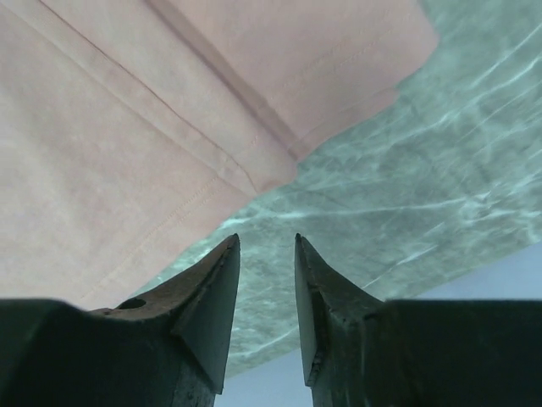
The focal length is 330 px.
camera-to-pixel 387,139 minus camera-to-pixel 106,69? Give it in metres. Round it. By about 0.05 m.
0.8 m — is pixel 245,370 closer than that to the camera? (Y/N) Y
distance from camera to pixel 260,330? Give it in metres. Round it. Pixel 260,330 sits about 0.30 m away.
Depth reading at pixel 50,202? Give it in metres. Round it. It's about 0.18 m away.
From the camera's viewpoint, is pixel 217,354 closer in than pixel 456,241? (Y/N) Y
Based on this photo, what's the distance between pixel 456,241 and pixel 217,354? Give it in metres. Round it. About 0.21 m.
Estimate how far pixel 245,370 lies from pixel 260,330 in the physical scene. Give it in metres. Round it. About 0.09 m, straight-line.
